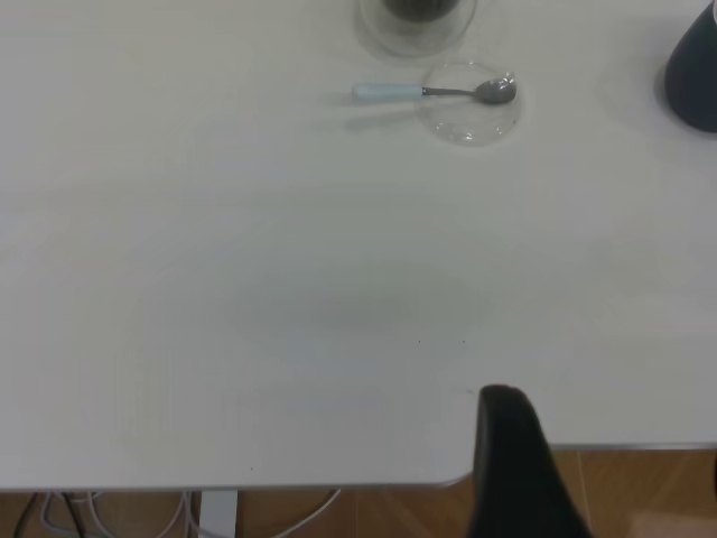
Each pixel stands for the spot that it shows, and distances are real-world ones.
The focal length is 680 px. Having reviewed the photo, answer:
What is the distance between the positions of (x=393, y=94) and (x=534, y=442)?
0.516 meters

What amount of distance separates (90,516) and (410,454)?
1033mm

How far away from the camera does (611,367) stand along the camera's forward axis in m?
0.495

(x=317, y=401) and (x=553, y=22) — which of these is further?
(x=553, y=22)

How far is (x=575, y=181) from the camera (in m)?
0.559

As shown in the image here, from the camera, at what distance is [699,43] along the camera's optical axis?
1.777 ft

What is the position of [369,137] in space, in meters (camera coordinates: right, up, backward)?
(0.002, 0.117, -0.572)

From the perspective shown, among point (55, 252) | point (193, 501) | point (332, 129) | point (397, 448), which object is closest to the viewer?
point (397, 448)

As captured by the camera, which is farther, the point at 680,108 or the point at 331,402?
the point at 680,108

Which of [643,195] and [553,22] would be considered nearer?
[643,195]

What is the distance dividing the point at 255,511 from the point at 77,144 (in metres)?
0.889

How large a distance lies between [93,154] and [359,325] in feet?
0.847

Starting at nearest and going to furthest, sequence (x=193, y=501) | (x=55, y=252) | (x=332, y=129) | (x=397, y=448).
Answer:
(x=397, y=448)
(x=55, y=252)
(x=332, y=129)
(x=193, y=501)

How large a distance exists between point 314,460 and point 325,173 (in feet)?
0.747

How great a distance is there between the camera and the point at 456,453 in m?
0.466

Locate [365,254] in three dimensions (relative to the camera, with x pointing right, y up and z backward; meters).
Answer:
(0.000, 0.017, -0.526)

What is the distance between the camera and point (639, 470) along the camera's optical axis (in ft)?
4.313

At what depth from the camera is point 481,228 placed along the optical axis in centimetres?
53.9

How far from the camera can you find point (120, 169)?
550 millimetres

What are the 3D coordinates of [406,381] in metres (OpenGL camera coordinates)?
(0.028, -0.074, -0.485)

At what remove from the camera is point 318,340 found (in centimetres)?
49.6

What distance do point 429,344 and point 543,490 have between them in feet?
1.339

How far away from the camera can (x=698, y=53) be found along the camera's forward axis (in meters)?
0.544
